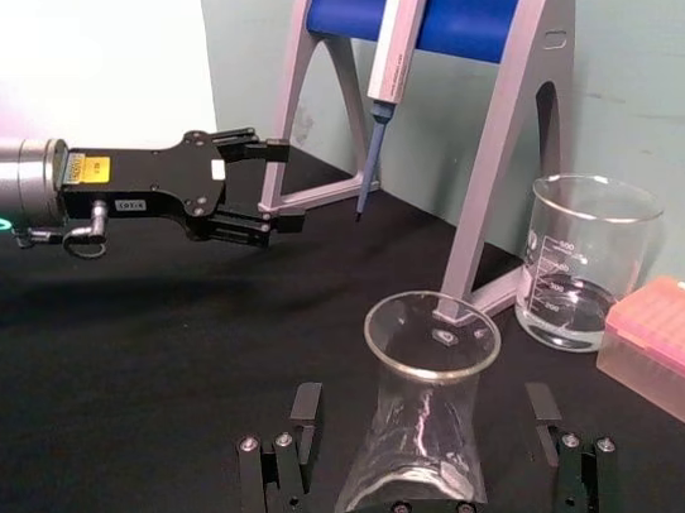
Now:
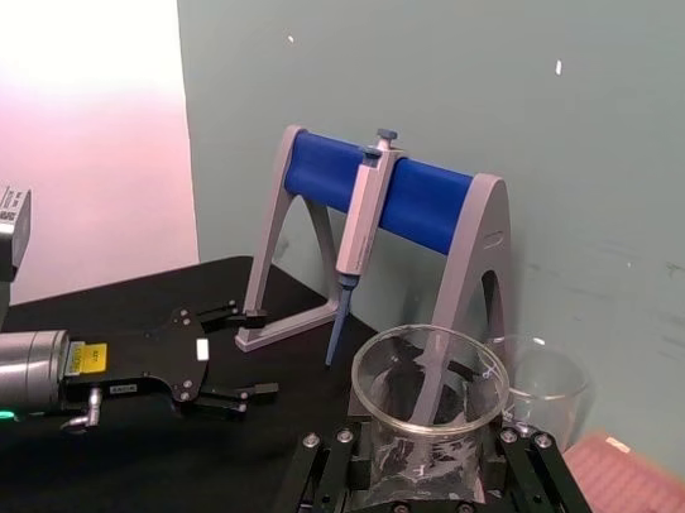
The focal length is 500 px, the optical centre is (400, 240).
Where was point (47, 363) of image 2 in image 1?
[40, 165]
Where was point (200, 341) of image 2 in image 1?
[215, 162]
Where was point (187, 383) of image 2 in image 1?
[201, 200]
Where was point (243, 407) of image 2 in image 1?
[266, 227]
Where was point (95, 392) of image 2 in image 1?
[98, 204]
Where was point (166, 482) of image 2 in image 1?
[187, 325]
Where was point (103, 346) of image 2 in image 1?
[105, 160]
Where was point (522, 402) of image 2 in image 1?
[587, 229]
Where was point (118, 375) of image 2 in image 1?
[123, 187]
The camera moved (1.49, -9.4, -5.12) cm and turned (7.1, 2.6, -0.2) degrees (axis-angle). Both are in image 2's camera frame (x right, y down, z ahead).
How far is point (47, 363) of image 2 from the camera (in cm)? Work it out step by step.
Match in image 1: (40, 165)
Lens distortion: small
Corrected for the turn = (40, 165) rotated by (-7.1, -2.6, 0.2) degrees = (9, 225)
Shift in y = 225 - 363 = -138 px
Pixels from centre = 225 - 240 = -15 px
Depth = (focal length * move down - pixels from centre * move ahead) / shift = (500 * (-9.4) - (-15) * (-5.12)) / (-138) = (-4700 - 76.8) / (-138) = -4776.8 / (-138) = 34.6 cm
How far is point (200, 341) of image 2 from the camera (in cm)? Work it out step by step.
Match in image 1: (215, 162)
Lens distortion: small
Corrected for the turn = (215, 162) rotated by (-7.1, -2.6, 0.2) degrees = (191, 223)
Shift in y = 223 - 341 = -118 px
Pixels from centre = 223 - 240 = -17 px
Depth = (focal length * move down - pixels from centre * move ahead) / shift = (500 * (-9.4) - (-17) * (-5.12)) / (-118) = (-4700 - 87.04) / (-118) = -4787.04 / (-118) = 40.6 cm
